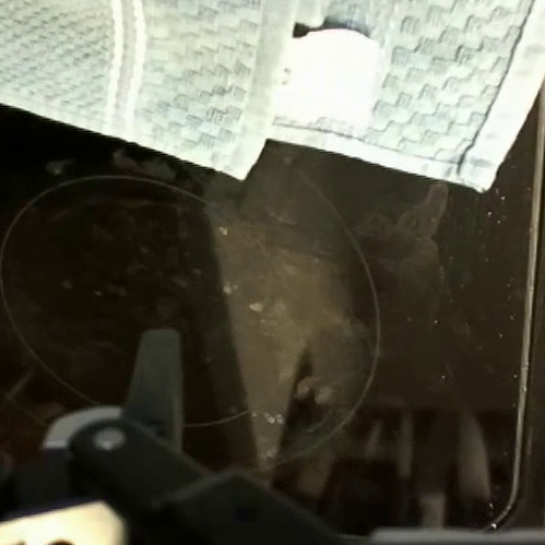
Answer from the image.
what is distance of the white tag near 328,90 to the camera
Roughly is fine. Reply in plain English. Depth: 30 cm.
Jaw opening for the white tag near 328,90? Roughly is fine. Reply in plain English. Maybe 4 cm.
